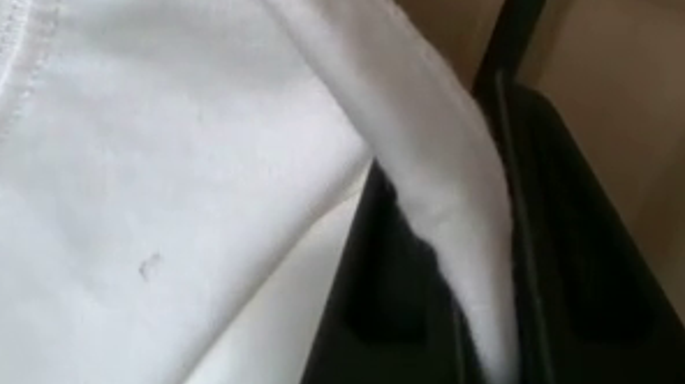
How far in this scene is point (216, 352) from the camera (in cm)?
15.8

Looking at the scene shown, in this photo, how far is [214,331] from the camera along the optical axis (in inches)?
6.04

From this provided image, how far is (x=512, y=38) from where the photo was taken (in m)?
0.360

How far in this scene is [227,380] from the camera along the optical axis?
0.513ft

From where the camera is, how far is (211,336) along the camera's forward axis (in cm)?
15.4

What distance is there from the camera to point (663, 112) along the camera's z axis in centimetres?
56.7
